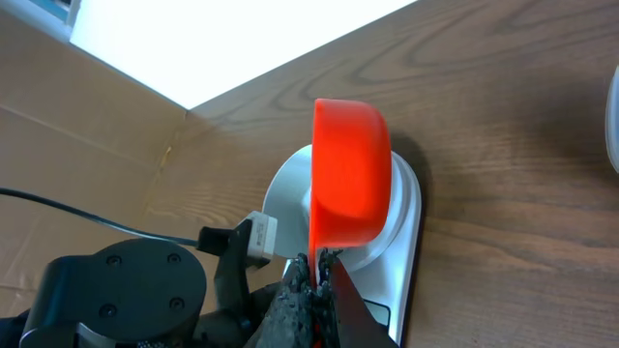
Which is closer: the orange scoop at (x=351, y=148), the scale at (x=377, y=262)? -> the orange scoop
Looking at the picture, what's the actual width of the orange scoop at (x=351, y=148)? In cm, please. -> about 2.4 cm
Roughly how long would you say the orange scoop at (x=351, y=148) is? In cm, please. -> about 4.7 cm
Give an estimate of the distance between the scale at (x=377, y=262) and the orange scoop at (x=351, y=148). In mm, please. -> about 220 mm
